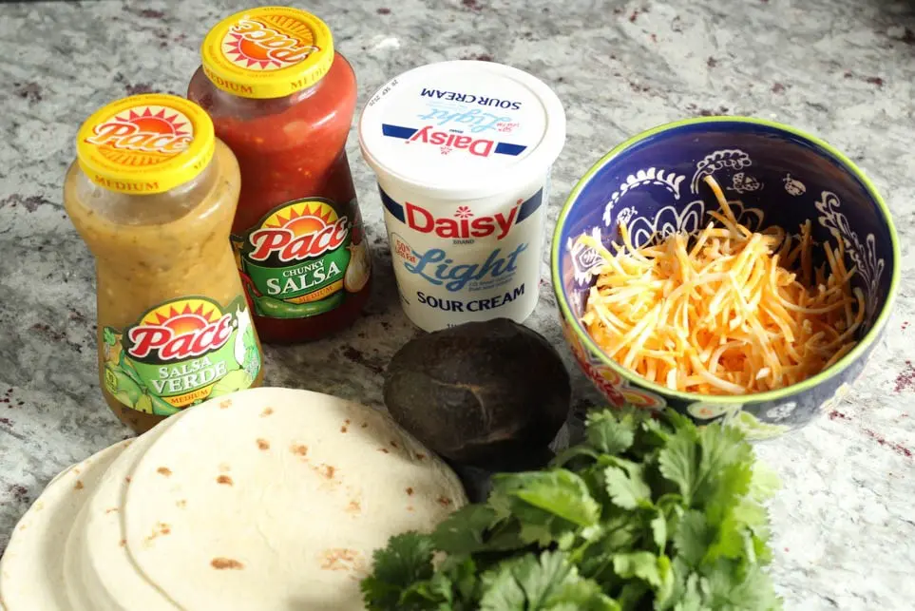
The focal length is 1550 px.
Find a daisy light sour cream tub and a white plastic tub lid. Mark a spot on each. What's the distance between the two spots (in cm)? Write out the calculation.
Daisy light sour cream tub: at (464, 186), depth ≈ 69.2 cm
White plastic tub lid: at (462, 127), depth ≈ 71.5 cm
Gap in the image plane ≈ 2.9 cm
Depth gap = 71.5 − 69.2 = 2.3 cm
Total distance = √(gap in the image plane² + depth gap²) = √(2.9² + 2.3²) = 3.7 cm
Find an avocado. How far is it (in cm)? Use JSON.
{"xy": [481, 394], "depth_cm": 68.0}
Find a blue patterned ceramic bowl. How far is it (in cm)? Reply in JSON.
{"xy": [677, 205], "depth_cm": 75.4}
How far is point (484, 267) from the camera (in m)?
0.736
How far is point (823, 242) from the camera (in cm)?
73.5
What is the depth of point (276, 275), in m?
0.739
